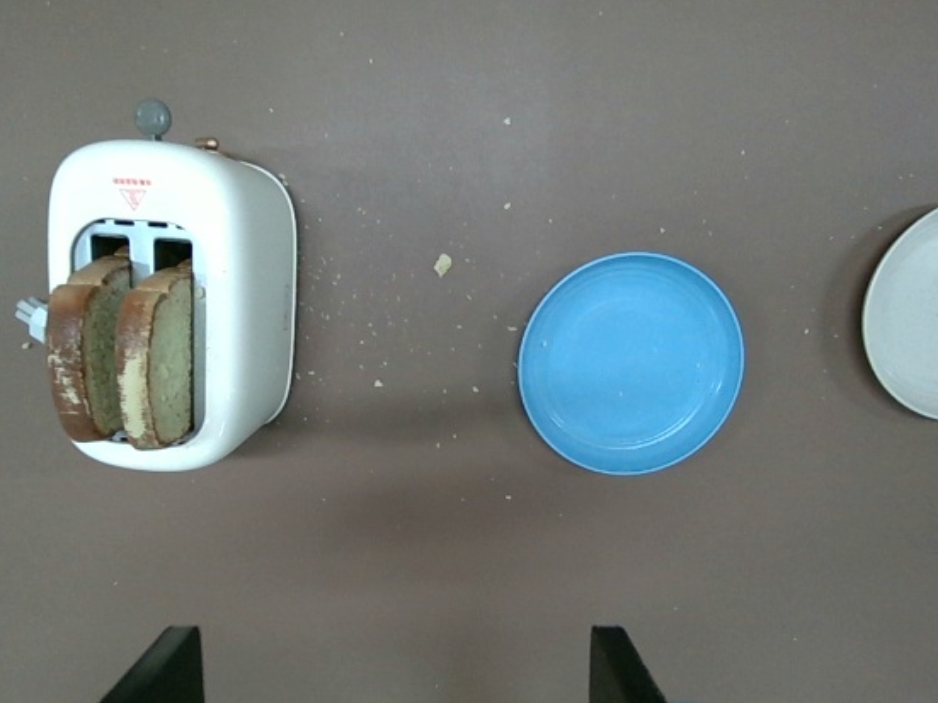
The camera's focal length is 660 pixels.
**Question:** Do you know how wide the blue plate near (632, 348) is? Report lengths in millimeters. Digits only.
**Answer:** 196

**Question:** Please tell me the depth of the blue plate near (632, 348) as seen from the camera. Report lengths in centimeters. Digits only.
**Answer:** 59.3

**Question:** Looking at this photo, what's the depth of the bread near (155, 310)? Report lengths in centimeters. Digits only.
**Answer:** 37.6

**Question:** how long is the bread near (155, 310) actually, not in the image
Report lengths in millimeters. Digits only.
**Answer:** 105

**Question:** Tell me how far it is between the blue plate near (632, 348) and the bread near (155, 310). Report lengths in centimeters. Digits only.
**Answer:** 40.0

